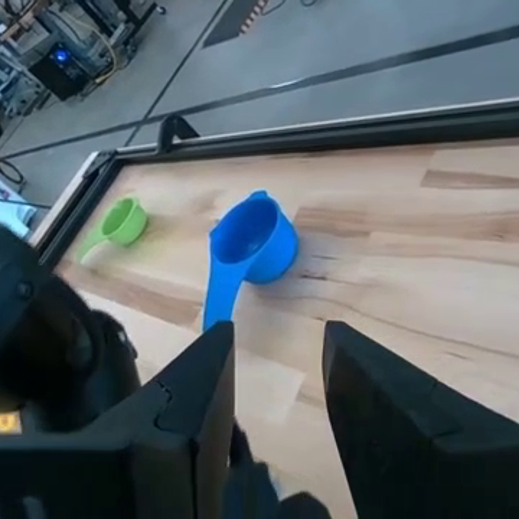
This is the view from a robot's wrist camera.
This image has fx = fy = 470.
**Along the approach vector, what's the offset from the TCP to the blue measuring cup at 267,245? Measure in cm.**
28.5 cm more.

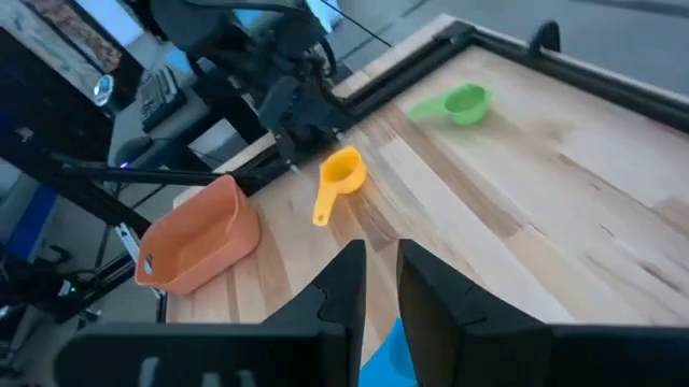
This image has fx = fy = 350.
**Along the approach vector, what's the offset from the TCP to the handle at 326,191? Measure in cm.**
41.8 cm more.

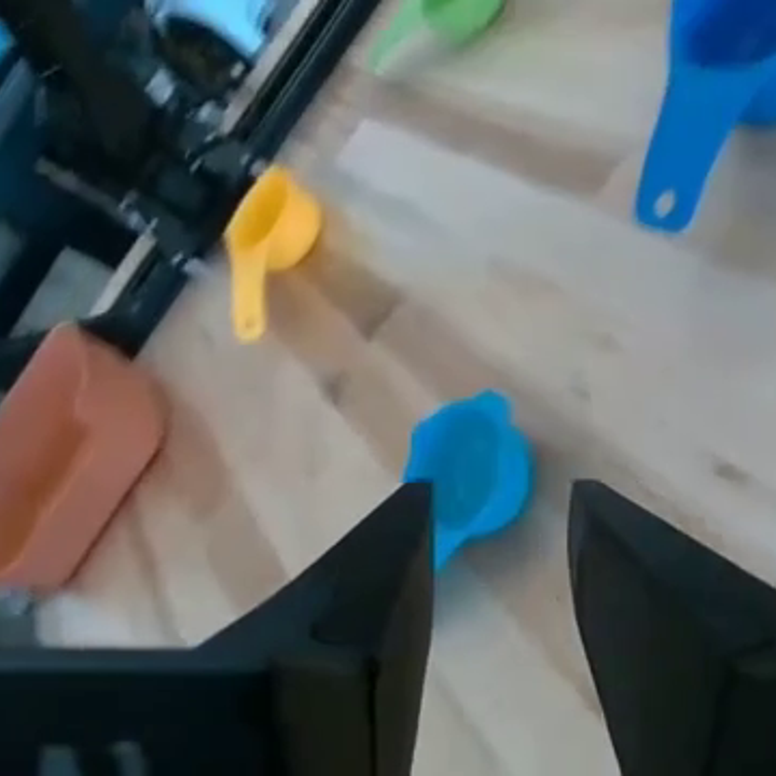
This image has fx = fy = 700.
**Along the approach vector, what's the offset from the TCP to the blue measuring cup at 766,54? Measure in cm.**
22.2 cm more.

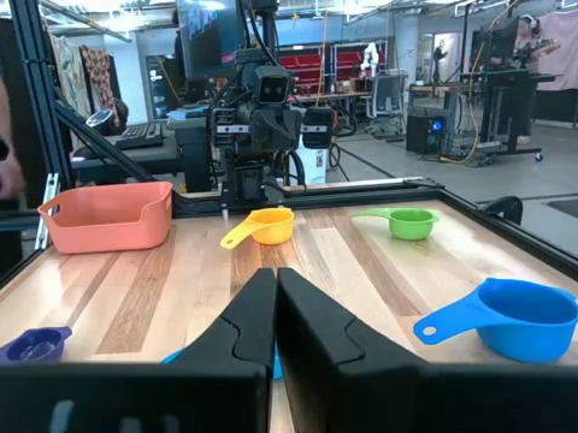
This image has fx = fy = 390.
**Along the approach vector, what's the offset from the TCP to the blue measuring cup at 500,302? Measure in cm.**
22.3 cm more.

